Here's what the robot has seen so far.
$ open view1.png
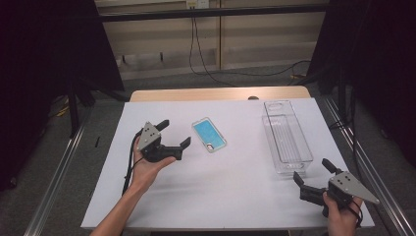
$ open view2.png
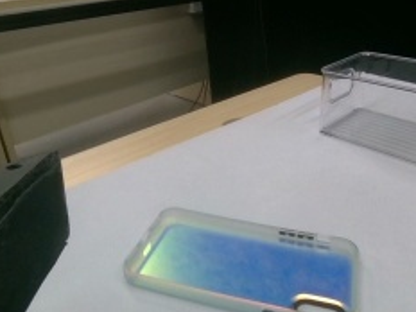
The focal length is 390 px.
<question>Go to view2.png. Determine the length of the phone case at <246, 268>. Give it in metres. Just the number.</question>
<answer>0.151</answer>
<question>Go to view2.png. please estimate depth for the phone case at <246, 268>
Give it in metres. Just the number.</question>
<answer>0.259</answer>
